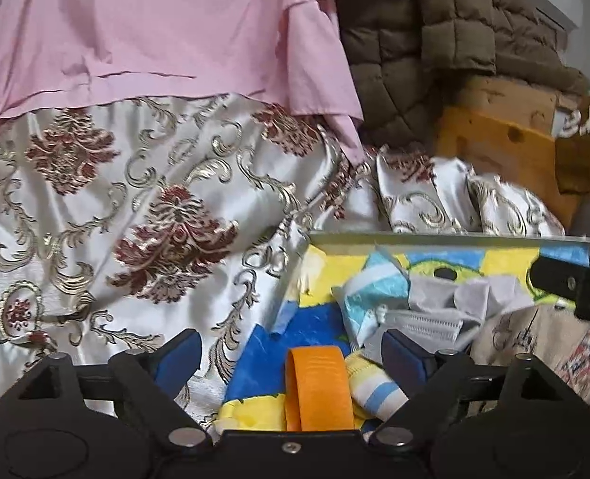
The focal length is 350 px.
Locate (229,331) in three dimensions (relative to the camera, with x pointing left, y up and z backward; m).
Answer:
(0.065, -0.091, -0.339)

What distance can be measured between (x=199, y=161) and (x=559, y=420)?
0.474 meters

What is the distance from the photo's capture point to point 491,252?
343 millimetres

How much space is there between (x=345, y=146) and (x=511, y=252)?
1.212 ft

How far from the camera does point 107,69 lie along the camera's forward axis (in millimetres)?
551

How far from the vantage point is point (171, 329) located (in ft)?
1.090

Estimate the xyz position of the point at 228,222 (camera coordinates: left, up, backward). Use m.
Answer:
(0.083, 0.022, -0.438)

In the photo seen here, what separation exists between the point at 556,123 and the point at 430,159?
0.234 m

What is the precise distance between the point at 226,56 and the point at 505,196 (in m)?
0.692

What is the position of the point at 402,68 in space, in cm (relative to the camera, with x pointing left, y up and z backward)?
(-20.2, 32.3, -59.3)

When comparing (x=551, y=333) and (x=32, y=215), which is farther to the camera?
(x=32, y=215)

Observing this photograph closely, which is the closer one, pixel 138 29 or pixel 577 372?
pixel 577 372

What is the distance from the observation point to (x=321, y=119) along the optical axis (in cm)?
63.2

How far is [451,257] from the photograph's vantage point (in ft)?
1.165

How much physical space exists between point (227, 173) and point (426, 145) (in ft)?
1.321

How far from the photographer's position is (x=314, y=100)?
615 millimetres

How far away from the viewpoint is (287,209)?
490mm

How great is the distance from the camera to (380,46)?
24.53 inches

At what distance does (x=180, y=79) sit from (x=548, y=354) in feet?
2.261

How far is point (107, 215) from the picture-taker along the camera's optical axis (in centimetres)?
41.3

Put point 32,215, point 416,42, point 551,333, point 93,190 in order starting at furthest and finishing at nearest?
point 416,42
point 93,190
point 32,215
point 551,333

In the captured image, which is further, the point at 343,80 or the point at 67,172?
the point at 343,80

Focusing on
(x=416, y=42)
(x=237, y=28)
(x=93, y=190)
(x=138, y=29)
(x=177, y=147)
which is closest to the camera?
(x=93, y=190)
